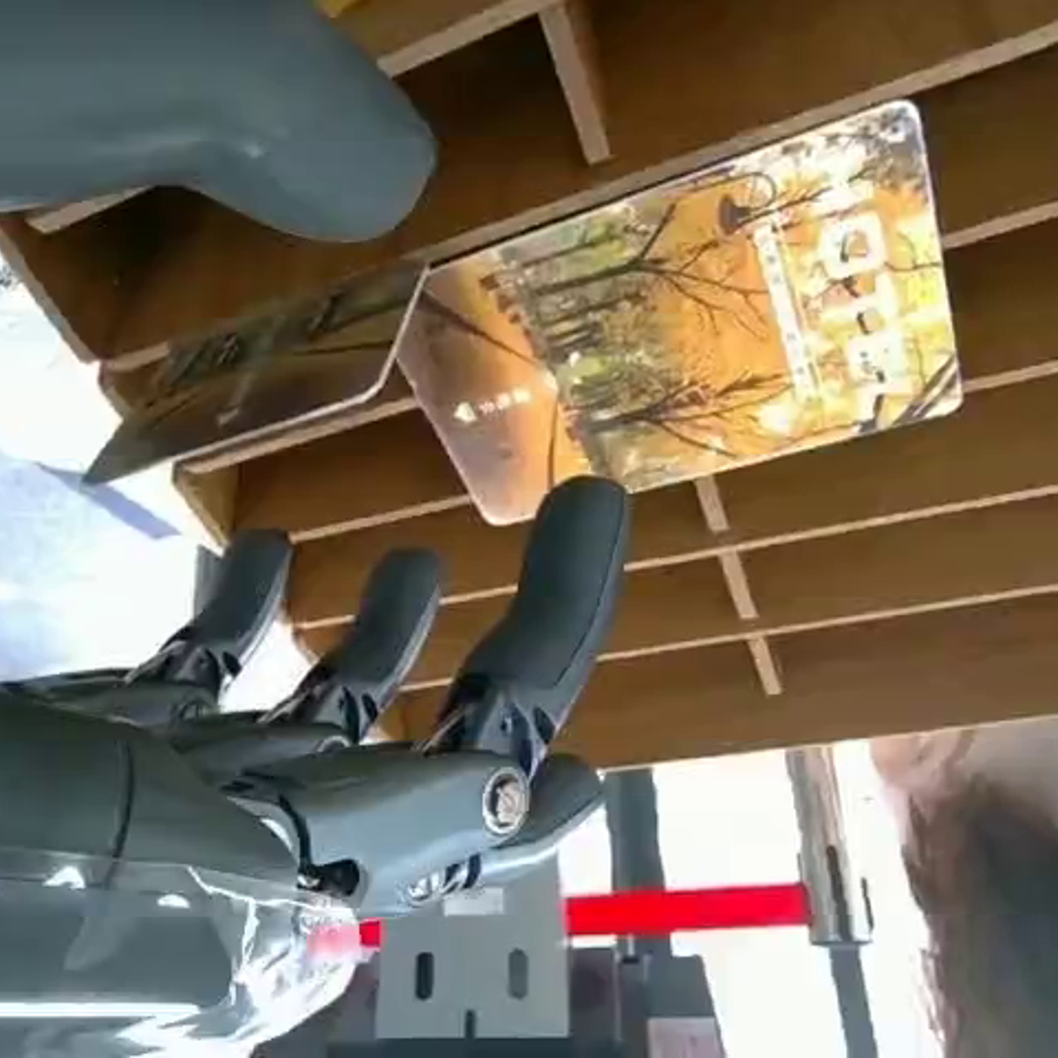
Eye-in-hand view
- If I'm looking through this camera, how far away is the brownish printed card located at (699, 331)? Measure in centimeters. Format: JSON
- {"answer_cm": 16.0}
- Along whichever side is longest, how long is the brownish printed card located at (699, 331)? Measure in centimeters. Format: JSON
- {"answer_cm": 8.8}
